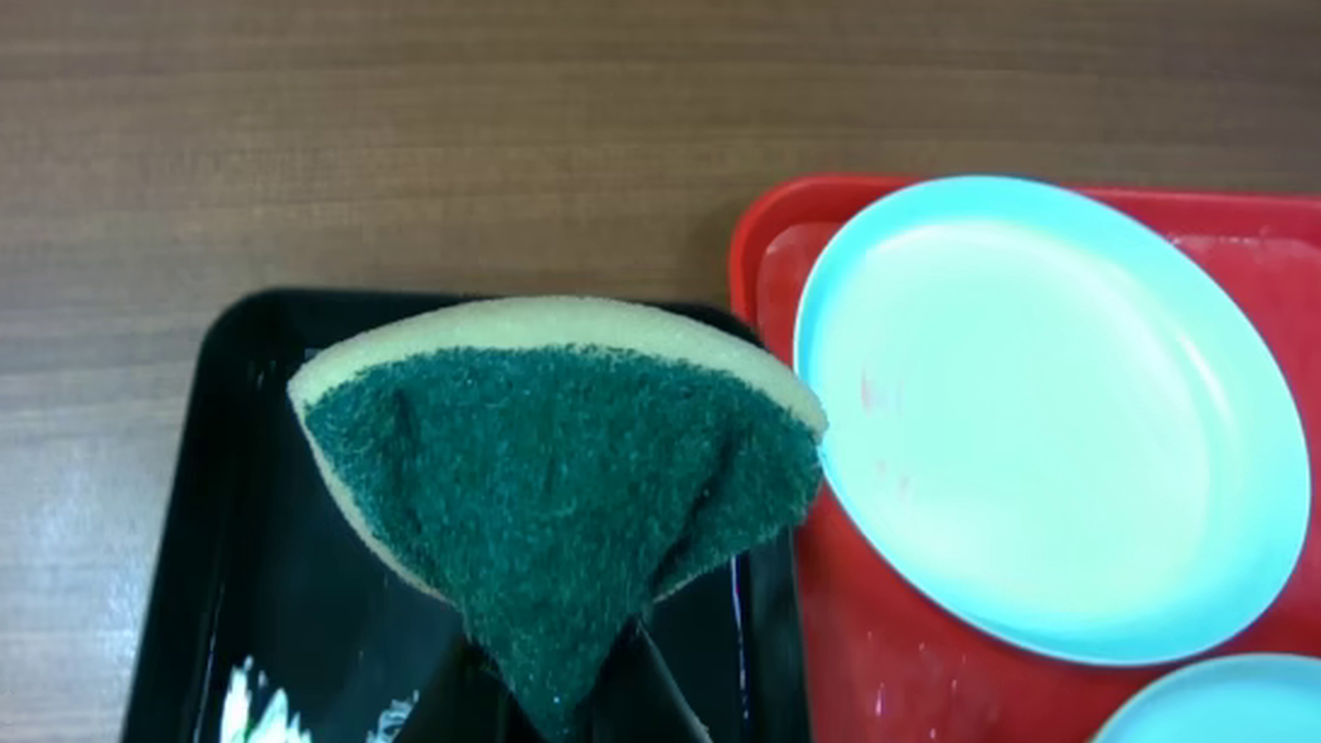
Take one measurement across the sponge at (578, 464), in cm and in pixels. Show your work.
Real size ≈ 3.9 cm
Edge pixels: (430, 313), (689, 577)
Size in pixels = √((689 − 430)² + (577 − 313)²) = 370 px
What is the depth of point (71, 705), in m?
0.242
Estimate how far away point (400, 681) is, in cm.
24.8
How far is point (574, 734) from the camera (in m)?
0.077
